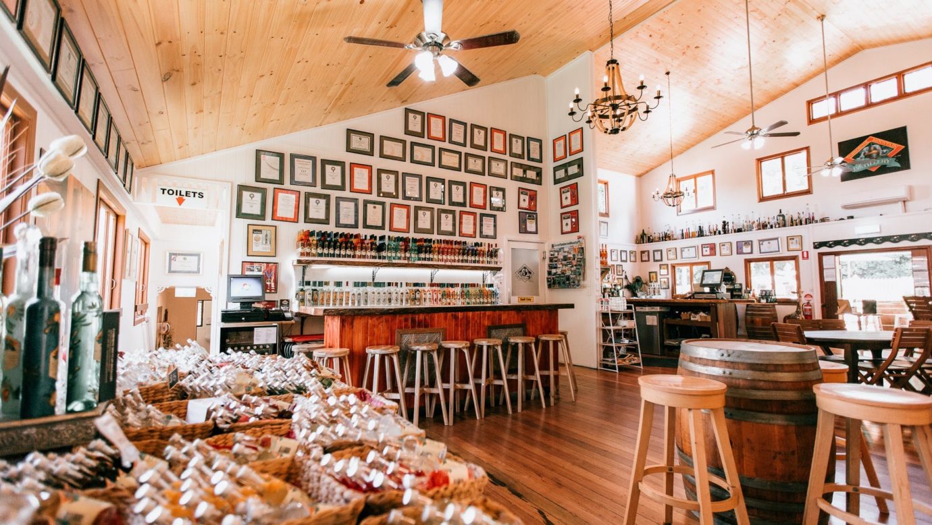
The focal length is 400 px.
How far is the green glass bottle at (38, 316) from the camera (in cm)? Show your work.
Endpoints: (47, 236), (38, 417)
Physical size: about 39.0 cm
Apparent size = sqrt((47 - 38)^2 + (417 - 236)^2) = 181 px
Distance = focal length * physical size / apparent size = 400 * 39.0 / 181 = 86.2 cm
